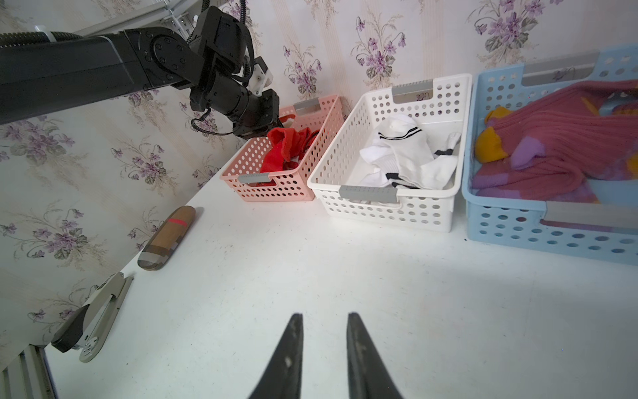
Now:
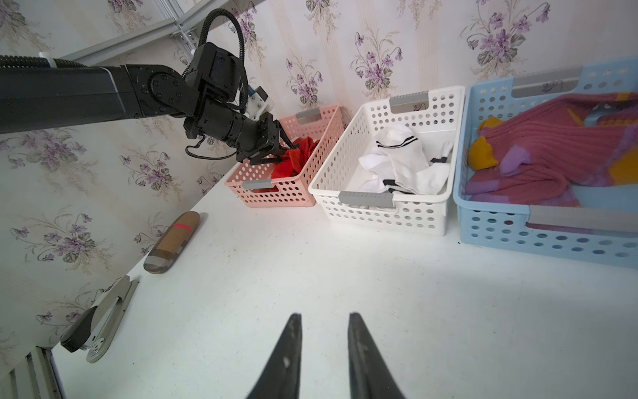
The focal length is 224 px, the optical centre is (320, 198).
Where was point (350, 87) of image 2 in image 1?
[350, 76]
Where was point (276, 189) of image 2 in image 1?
[274, 182]
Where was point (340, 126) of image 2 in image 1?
[340, 117]
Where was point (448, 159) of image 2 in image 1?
[454, 151]
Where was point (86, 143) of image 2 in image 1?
[75, 135]
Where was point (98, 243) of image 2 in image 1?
[90, 239]
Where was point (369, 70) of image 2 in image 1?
[370, 57]
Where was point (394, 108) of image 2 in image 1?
[397, 98]
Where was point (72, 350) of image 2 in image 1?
[63, 350]
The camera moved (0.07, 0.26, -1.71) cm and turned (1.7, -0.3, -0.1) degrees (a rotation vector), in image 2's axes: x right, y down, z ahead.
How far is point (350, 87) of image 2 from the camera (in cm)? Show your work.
Match in image 1: (350, 76)
Lens distortion: small, but non-square pixels can throw off triangulation
Depth ≈ 58.9 cm
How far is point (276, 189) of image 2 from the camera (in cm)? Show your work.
Match in image 1: (274, 182)
Lens distortion: small
Corrected for the turn = (274, 182) rotated by (-1.7, 0.3, 0.1) degrees = (275, 189)
Disparity in x = 275 − 276 = -1 px, too small to triangulate
Depth ≈ 46.4 cm
